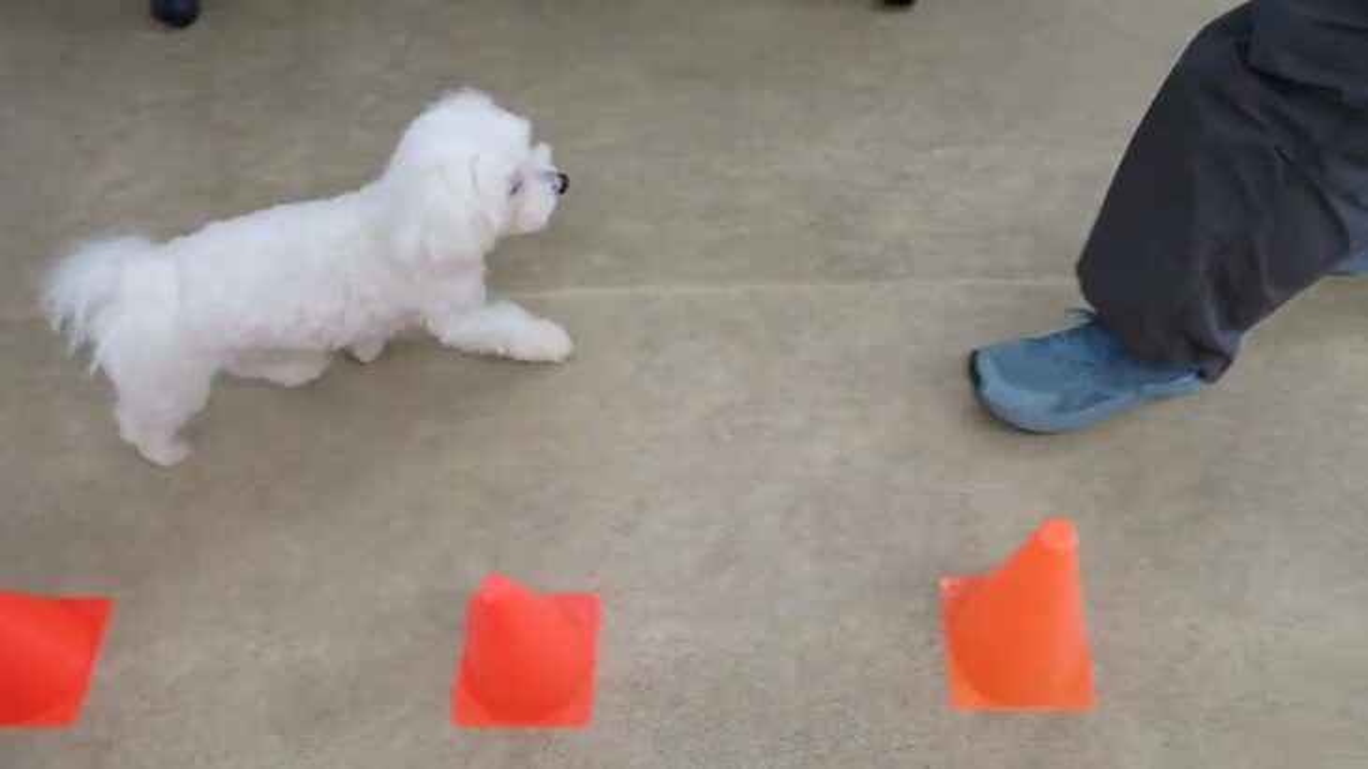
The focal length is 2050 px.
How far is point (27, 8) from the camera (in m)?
2.746
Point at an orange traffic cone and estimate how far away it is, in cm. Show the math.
Position in the image: (1020, 631)
Edges: (997, 709), (1054, 518)
Size in the image = √((1054 - 997)² + (709 - 518)²) = 199 px
Actual size ≈ 19.9 cm
Distance from the camera = focal length · actual size / size in the image = 2050 · 19.9 / 199 = 205.0 cm
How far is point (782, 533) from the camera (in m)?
2.207
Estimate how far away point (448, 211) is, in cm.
207.2
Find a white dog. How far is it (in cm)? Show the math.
Position in the image: (317, 278)
Edges: (74, 346), (565, 188)
Size in the image = √((565 - 74)² + (346 - 188)²) = 516 px
Actual size ≈ 53.8 cm
Distance from the camera = focal length · actual size / size in the image = 2050 · 53.8 / 516 = 213.7 cm
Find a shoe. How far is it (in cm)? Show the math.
Position in the image: (1070, 379)
Edges: (973, 379), (1202, 379)
Size in the image = 1202 - 973 = 229 px
Actual size ≈ 25.0 cm
Distance from the camera = focal length · actual size / size in the image = 2050 · 25.0 / 229 = 223.8 cm
